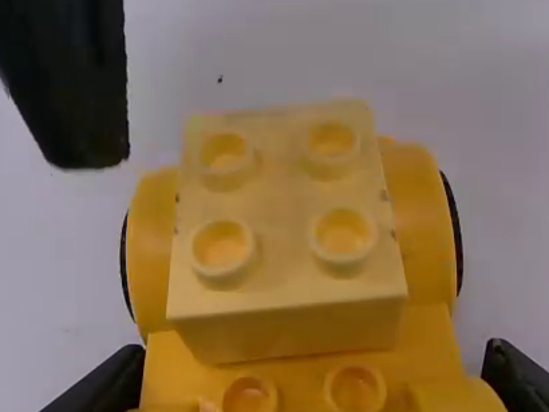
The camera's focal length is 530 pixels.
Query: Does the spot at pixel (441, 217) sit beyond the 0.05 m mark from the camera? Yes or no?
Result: Yes.
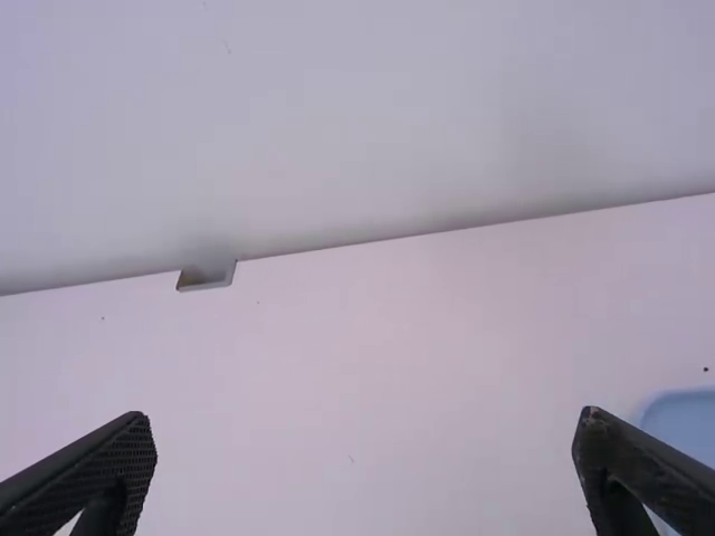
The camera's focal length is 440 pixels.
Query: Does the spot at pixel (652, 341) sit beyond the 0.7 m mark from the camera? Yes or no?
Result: No.
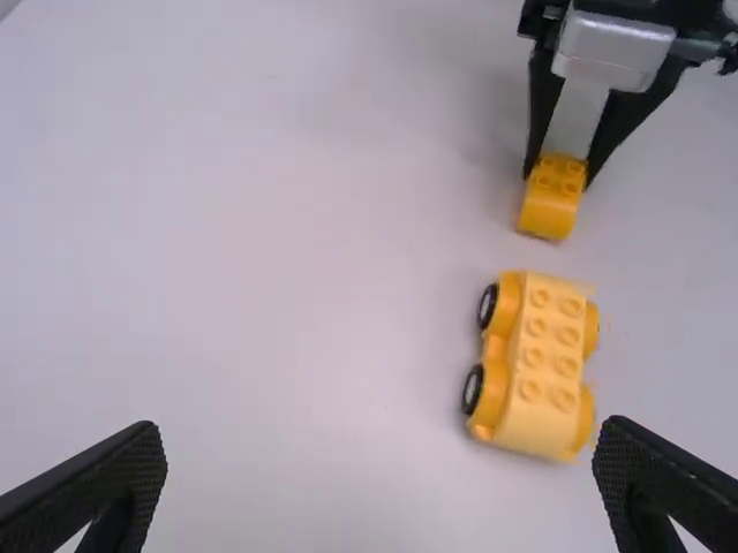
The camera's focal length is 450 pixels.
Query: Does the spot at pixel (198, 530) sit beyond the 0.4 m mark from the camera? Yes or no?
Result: No.
